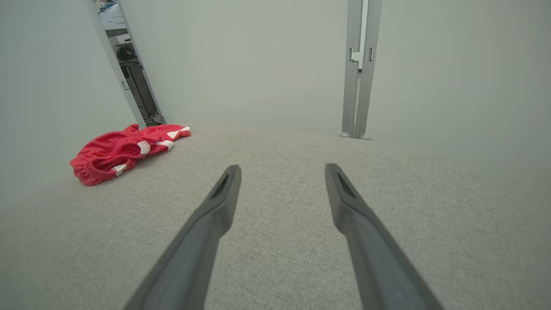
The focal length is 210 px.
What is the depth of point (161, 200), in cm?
31.1
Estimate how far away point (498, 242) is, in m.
0.198
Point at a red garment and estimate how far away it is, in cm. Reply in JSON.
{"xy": [108, 156], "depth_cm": 39.4}
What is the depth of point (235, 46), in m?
0.755
